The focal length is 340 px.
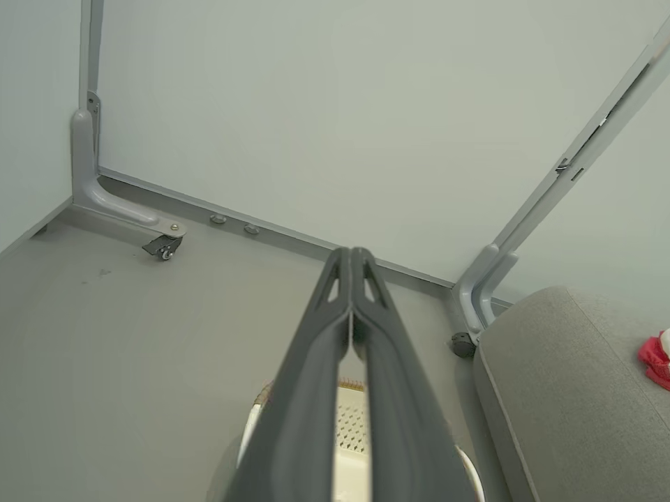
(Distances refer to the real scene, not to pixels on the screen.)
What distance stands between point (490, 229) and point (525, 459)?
0.494 meters

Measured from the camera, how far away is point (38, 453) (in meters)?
0.399

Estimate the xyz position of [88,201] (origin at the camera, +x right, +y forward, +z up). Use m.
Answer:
(-0.446, 0.612, 0.090)

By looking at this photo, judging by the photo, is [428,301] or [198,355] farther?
[428,301]

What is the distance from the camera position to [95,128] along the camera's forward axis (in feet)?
2.135

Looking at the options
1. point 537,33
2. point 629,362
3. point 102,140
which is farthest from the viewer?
point 102,140

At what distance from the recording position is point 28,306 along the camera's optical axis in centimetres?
52.2

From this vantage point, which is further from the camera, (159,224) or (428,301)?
(428,301)

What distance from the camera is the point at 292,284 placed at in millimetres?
792

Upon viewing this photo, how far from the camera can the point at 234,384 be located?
1.850ft

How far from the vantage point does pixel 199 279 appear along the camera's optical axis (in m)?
0.697

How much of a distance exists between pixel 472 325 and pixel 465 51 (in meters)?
0.596

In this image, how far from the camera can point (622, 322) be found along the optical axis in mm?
535

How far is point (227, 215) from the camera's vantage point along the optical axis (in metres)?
0.872

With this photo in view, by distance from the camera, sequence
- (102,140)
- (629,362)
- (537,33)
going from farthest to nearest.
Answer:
(102,140), (537,33), (629,362)

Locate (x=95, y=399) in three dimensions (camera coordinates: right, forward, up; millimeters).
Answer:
(-328, 468, -205)

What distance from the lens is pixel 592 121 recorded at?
2.219 feet

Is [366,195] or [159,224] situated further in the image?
[366,195]

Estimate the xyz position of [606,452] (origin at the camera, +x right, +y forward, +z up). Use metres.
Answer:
(0.350, 0.424, -0.261)

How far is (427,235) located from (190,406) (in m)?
0.611

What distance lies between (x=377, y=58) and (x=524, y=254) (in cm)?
61.2

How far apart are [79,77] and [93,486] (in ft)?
1.852

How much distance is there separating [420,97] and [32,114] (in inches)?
24.22
